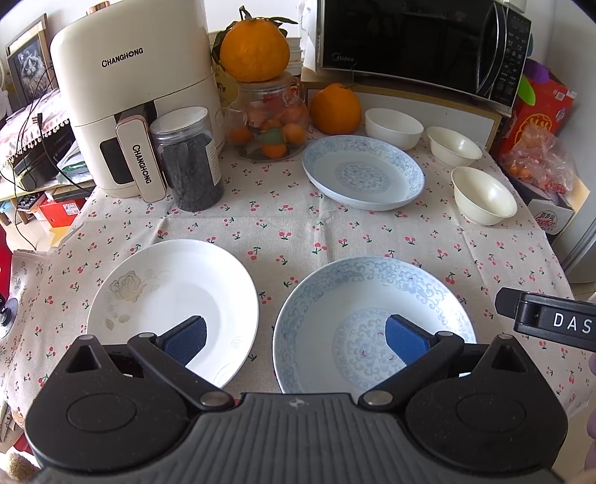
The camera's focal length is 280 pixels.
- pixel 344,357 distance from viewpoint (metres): 0.22
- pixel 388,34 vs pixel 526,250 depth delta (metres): 0.05
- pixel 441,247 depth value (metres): 0.31
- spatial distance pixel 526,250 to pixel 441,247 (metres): 0.17
